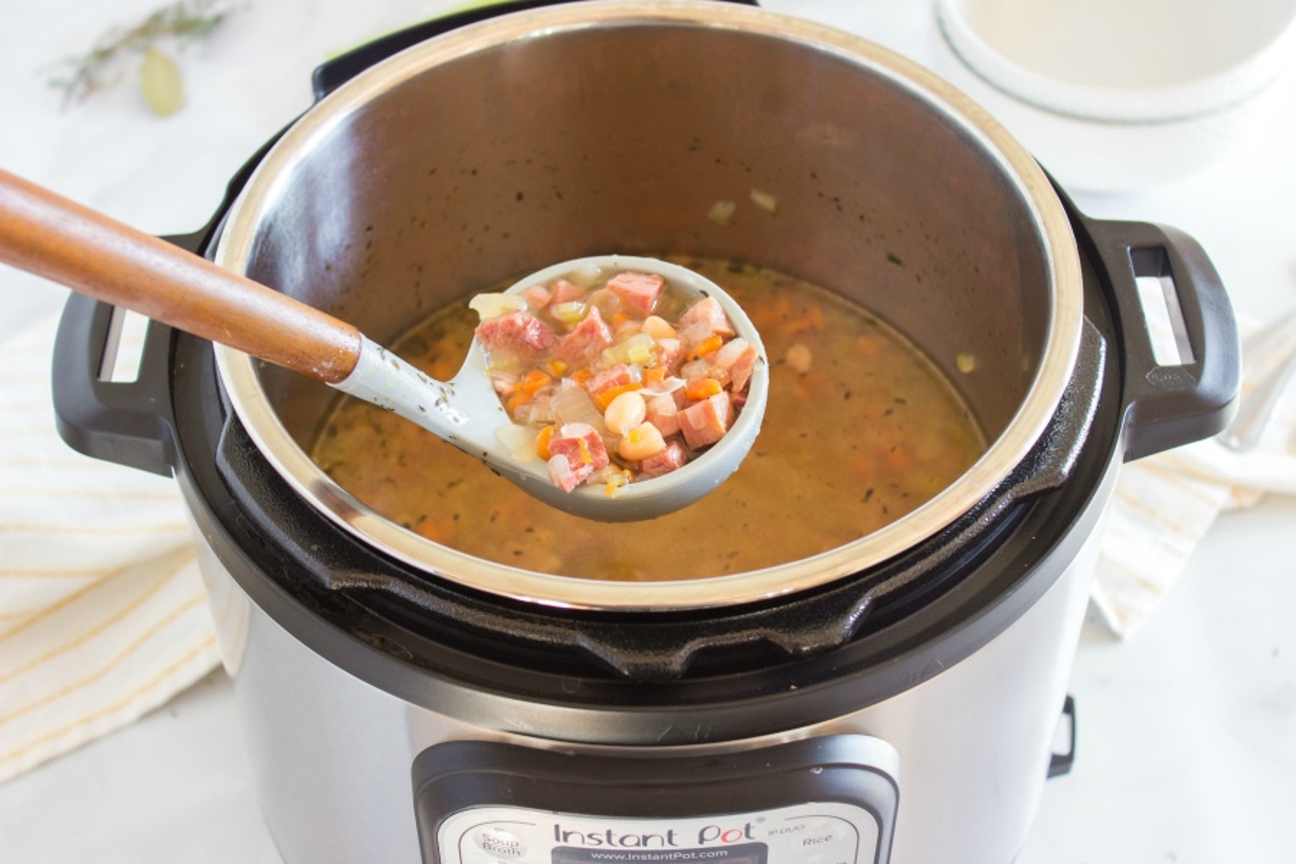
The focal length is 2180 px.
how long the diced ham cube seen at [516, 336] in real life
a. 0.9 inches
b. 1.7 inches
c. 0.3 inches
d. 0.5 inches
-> a
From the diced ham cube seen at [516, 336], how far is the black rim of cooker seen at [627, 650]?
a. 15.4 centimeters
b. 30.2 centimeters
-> a
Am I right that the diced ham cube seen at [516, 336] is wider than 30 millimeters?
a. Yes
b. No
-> b
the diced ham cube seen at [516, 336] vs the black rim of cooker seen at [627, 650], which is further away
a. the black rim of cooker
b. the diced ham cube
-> b
